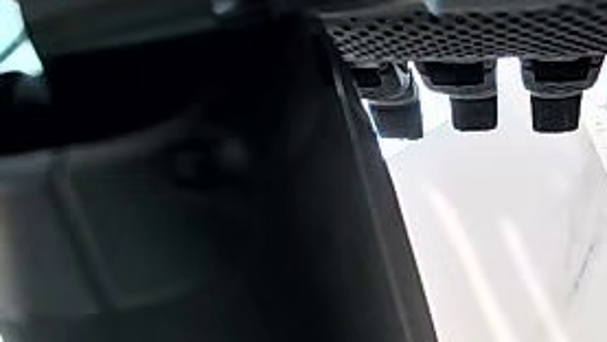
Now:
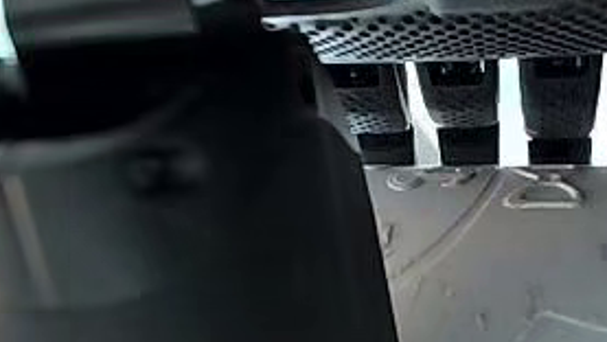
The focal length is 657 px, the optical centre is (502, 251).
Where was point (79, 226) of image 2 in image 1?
on the gripper
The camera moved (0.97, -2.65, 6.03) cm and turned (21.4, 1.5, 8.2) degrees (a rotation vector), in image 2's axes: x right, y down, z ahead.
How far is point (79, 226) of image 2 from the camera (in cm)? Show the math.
Match in image 1: it moves with the camera, so can't triangulate
Depth by eye ≈ 4.4 cm
